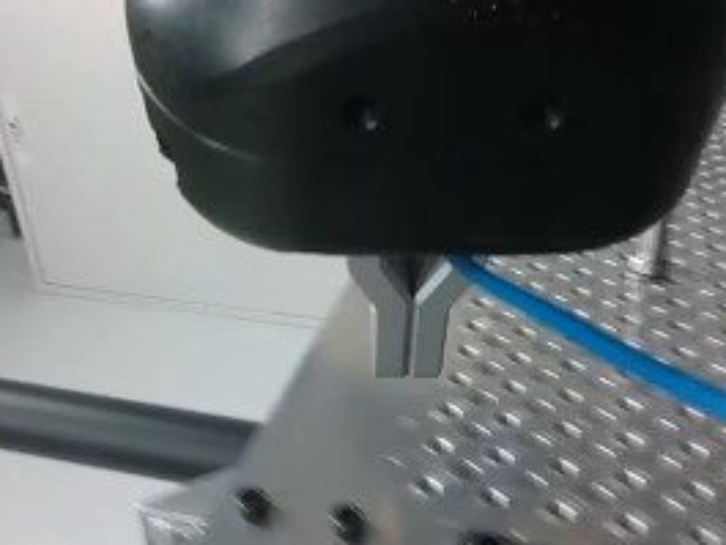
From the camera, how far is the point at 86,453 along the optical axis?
33.8 centimetres

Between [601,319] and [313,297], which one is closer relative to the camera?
[601,319]

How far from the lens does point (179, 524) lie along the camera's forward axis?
0.880ft

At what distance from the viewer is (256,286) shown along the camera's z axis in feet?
5.311

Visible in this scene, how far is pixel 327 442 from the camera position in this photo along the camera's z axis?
27.9cm

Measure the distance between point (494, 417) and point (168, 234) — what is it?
4.588 feet

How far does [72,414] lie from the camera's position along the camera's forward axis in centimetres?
34.2

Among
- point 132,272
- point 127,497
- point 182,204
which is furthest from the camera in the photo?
point 132,272

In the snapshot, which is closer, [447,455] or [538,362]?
[447,455]

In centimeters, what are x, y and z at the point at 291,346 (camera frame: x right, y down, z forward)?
(-13.5, 14.0, 156.3)

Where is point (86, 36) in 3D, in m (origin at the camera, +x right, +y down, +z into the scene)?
(-0.482, -0.409, 1.469)

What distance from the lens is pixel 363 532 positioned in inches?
9.51

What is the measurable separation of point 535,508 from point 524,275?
6.08 inches

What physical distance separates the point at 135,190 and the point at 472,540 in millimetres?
1458

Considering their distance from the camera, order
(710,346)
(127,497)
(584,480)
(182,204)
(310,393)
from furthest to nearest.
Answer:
(182,204) → (127,497) → (710,346) → (310,393) → (584,480)

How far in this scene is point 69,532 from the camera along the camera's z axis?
115.1cm

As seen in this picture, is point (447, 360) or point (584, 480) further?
point (447, 360)

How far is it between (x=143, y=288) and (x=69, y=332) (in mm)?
169

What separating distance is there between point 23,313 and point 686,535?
5.418 ft

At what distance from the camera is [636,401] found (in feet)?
0.980

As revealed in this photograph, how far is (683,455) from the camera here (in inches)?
10.69

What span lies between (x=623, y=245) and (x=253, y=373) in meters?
1.141

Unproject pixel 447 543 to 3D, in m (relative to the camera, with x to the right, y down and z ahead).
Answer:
(0.024, 0.078, 0.237)
